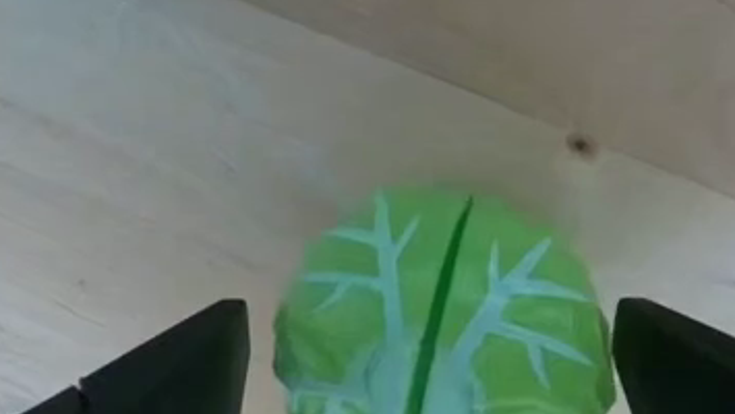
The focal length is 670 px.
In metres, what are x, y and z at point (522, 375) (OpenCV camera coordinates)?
(0.021, 0.023, 0.090)

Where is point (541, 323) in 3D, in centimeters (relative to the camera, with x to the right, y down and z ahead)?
(2.4, 1.6, 9.1)

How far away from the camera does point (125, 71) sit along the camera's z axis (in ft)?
0.399

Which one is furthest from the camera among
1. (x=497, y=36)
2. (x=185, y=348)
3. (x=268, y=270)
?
(x=268, y=270)

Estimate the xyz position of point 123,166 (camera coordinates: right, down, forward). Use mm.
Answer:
(-47, -8, 130)

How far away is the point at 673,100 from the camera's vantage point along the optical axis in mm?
107

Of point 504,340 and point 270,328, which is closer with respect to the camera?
point 504,340

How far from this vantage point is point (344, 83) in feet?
0.379

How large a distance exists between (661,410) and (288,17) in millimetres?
83

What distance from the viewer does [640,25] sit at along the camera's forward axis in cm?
10.3

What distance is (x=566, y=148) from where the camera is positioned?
0.113m

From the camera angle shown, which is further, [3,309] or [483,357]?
[3,309]

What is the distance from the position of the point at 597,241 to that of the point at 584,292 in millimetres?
26

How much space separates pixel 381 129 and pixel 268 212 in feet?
0.092

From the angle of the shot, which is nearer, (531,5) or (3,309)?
(531,5)

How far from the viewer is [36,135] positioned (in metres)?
0.130

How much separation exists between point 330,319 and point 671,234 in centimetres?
6.3

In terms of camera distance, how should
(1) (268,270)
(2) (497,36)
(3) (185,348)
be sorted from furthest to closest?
1. (1) (268,270)
2. (2) (497,36)
3. (3) (185,348)

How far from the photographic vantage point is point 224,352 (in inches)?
3.71

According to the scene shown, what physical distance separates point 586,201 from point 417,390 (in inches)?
1.87

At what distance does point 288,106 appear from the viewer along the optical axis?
119mm

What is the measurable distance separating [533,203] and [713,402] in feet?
0.153

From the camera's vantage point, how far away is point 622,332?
0.105 metres
